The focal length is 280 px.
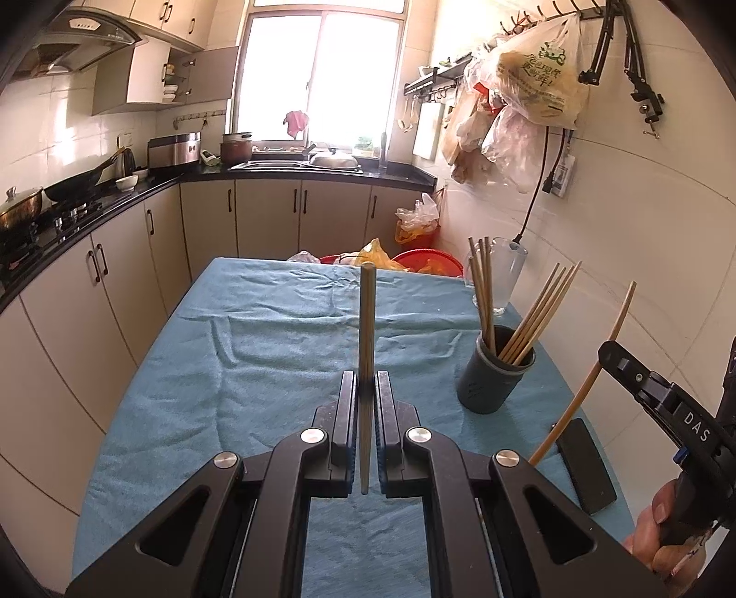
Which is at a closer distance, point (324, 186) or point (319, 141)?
point (324, 186)

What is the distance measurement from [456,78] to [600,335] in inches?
50.90

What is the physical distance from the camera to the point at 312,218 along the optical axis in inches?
57.69

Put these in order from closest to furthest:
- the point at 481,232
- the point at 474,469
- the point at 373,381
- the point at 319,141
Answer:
1. the point at 474,469
2. the point at 373,381
3. the point at 481,232
4. the point at 319,141

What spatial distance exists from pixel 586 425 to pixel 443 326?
0.323 meters

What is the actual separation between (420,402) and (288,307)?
0.272 m

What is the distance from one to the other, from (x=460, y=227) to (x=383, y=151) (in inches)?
37.86

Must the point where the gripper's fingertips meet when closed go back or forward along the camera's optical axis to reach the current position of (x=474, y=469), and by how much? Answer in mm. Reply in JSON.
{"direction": "back", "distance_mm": 66}

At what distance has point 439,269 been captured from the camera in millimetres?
1022

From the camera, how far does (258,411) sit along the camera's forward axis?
0.305 m

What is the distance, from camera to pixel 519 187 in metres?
0.638

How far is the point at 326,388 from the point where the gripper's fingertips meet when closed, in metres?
0.240

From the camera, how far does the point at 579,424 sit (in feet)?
1.056

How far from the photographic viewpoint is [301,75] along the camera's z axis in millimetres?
1451

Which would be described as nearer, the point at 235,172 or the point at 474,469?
the point at 474,469

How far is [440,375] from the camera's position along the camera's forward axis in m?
0.404

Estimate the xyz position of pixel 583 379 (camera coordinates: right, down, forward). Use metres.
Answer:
(0.482, 0.162, 0.473)

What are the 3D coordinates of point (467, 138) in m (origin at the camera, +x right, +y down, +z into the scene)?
(0.365, -0.607, 0.843)

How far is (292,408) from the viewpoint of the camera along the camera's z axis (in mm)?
319

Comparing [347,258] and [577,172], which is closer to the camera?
[577,172]

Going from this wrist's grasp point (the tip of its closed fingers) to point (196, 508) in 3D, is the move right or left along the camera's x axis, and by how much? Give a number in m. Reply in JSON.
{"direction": "left", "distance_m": 0.044}

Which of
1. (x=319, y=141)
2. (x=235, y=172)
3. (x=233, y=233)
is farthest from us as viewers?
(x=319, y=141)

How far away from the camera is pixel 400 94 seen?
1519 mm

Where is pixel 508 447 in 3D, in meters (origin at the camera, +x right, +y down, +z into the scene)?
(0.187, 0.185, 0.304)

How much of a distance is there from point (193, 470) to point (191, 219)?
5.135 ft

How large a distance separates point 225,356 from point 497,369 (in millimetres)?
359

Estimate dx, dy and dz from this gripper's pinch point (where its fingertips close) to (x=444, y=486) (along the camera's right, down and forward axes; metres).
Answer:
(0.019, 0.009, -0.074)
